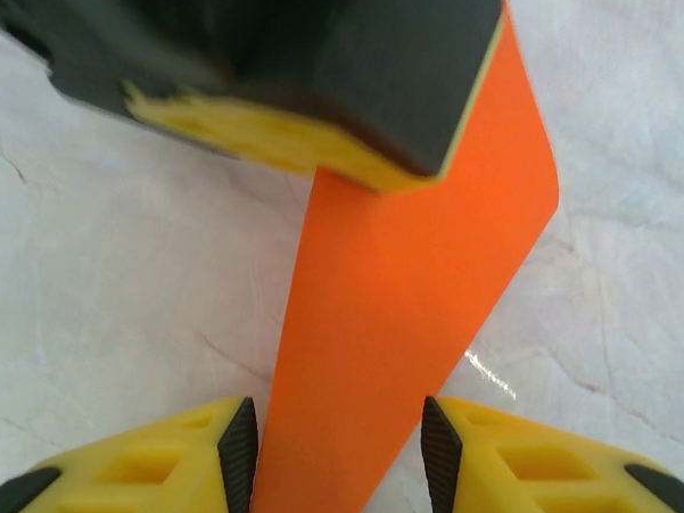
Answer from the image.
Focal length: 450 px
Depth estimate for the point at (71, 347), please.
Roughly 116 mm from the viewpoint.
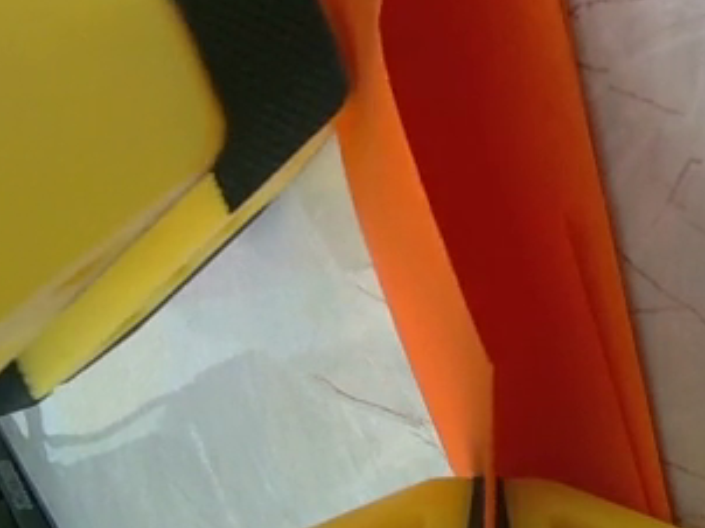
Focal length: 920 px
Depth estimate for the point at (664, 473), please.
Roughly 81 mm from the viewpoint.
